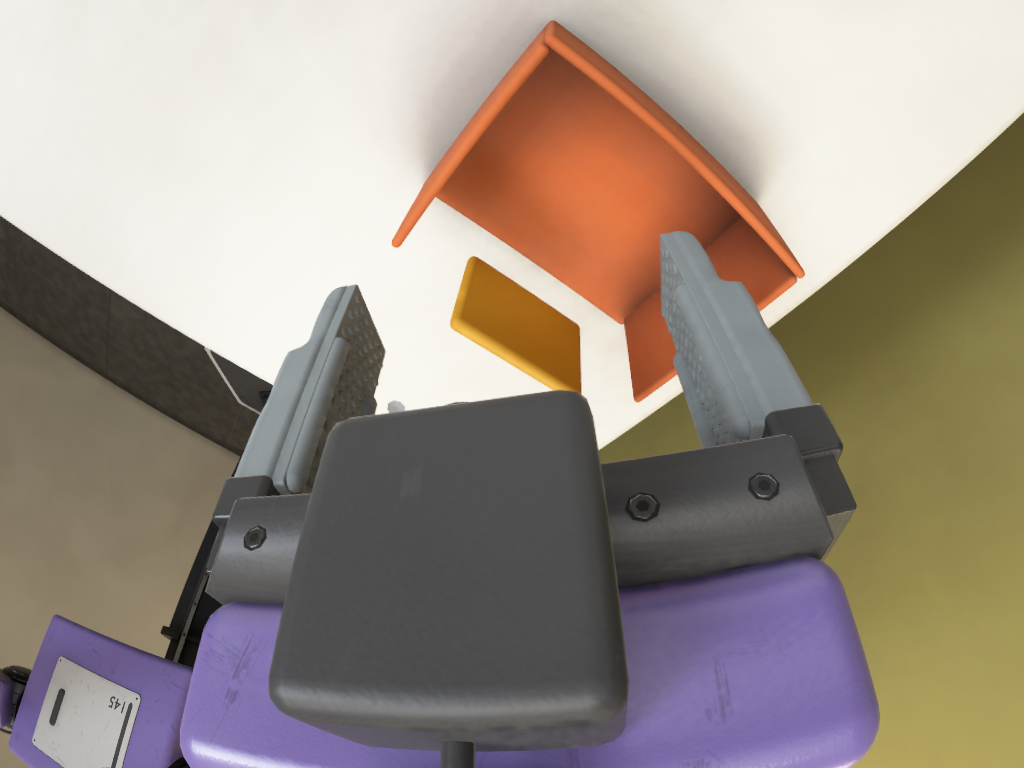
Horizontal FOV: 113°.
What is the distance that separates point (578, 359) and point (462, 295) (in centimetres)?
6.0

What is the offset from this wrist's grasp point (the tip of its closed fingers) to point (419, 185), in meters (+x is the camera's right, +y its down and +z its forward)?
(-0.045, -0.068, 0.078)

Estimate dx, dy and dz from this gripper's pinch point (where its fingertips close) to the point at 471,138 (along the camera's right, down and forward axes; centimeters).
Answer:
(-1.3, -5.2, -0.2)

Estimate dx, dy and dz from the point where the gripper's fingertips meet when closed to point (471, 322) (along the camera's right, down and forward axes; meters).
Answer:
(-0.015, 0.004, 0.037)

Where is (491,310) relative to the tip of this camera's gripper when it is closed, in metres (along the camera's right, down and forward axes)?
(-0.008, -0.002, 0.050)

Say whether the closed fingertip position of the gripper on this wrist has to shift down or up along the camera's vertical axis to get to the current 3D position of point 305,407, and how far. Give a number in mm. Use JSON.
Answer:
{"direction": "down", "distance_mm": 33}

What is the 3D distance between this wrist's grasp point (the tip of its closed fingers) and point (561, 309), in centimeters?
12.7

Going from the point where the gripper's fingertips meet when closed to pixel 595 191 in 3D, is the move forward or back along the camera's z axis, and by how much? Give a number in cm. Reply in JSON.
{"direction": "forward", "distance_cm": 7.0}

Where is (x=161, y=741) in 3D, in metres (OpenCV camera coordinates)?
(-0.395, 0.403, 0.390)

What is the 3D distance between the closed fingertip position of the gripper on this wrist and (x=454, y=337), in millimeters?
148

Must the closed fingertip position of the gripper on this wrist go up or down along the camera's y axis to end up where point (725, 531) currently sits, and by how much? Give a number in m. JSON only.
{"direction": "down", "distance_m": 0.047}

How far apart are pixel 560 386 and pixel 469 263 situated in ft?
0.216

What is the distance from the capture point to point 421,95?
0.663 ft

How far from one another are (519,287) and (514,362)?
0.046m

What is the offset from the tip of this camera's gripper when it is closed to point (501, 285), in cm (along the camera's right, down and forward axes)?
(-0.5, -1.5, 6.6)

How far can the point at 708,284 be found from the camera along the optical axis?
117mm

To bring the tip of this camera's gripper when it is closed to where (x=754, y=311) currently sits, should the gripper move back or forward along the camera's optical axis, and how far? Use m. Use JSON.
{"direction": "back", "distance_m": 0.048}

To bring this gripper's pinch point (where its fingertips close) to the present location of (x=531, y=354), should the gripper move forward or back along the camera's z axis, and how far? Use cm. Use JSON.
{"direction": "forward", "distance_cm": 5.0}

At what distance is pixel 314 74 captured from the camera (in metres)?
0.195

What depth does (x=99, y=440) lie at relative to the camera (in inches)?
54.44
